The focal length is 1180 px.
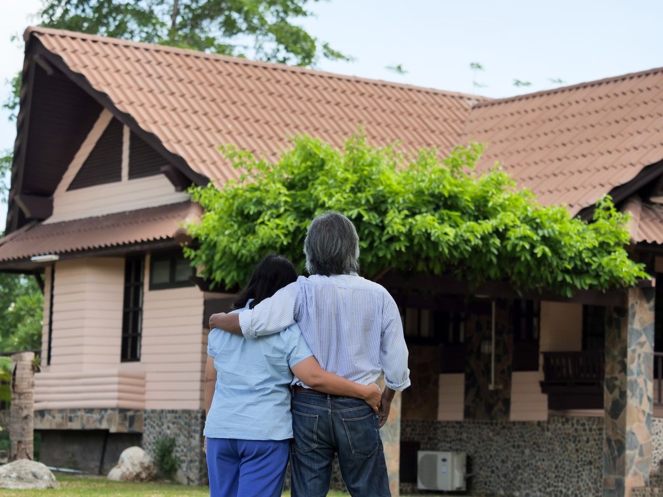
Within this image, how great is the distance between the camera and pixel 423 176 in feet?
38.0

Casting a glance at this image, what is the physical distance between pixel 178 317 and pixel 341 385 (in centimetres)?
1184

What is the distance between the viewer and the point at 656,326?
16484mm

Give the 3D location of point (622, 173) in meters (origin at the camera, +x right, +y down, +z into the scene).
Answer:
(3.68, -0.95, 14.99)

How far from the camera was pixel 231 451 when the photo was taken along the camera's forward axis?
5035 millimetres

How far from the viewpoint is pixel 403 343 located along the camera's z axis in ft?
16.6

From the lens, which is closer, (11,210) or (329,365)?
(329,365)

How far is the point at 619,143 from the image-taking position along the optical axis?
636 inches

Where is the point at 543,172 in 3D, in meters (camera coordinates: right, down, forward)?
(2.98, -1.07, 16.62)

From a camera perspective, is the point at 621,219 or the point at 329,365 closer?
the point at 329,365

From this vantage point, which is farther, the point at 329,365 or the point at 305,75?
the point at 305,75

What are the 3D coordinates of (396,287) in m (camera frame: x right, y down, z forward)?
(0.74, 0.45, 13.41)

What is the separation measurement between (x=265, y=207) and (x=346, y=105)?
7250 mm

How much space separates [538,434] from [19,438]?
22.8ft

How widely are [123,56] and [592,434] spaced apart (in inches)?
337

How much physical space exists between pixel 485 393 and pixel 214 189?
21.1 ft

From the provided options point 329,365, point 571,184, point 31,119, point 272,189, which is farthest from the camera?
point 31,119

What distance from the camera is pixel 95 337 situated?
685 inches

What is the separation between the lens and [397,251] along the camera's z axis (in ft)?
38.0

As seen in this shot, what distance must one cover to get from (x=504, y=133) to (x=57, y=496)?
10041 mm

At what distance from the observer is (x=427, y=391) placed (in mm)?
18062

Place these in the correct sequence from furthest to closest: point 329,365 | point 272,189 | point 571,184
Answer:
point 571,184
point 272,189
point 329,365

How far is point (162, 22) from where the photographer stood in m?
28.0
